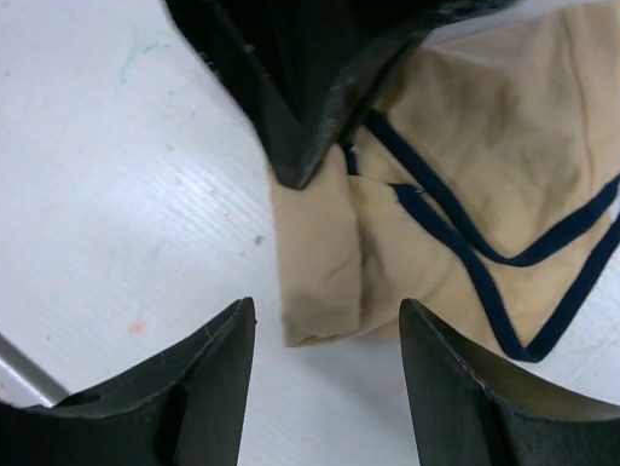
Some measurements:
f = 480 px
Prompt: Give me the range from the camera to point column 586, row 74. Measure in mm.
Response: 155

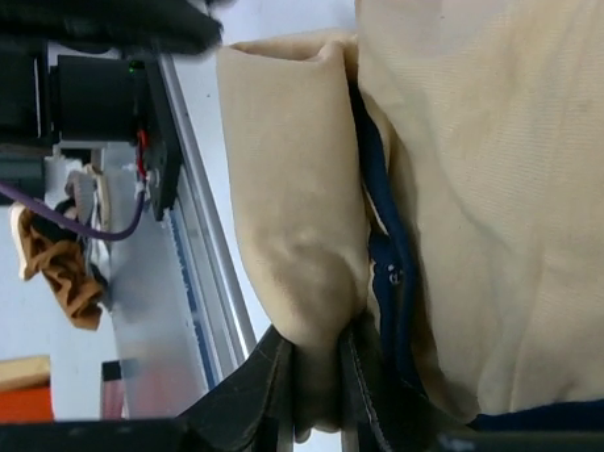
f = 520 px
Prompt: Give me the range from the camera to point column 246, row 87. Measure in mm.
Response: 125

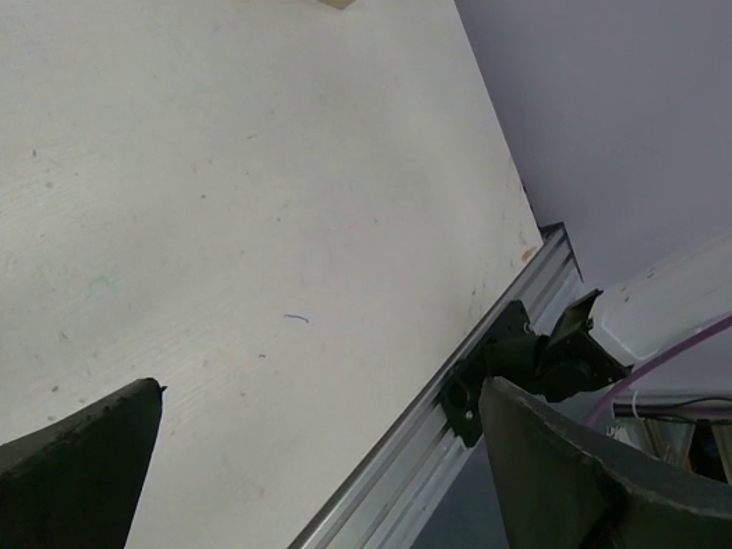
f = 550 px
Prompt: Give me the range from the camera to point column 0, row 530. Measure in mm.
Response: 75

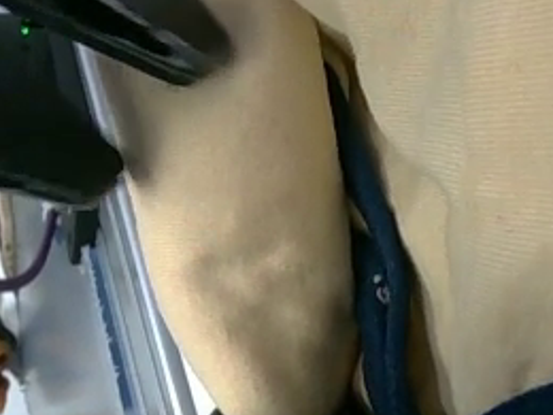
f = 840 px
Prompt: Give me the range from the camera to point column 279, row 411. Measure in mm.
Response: 121

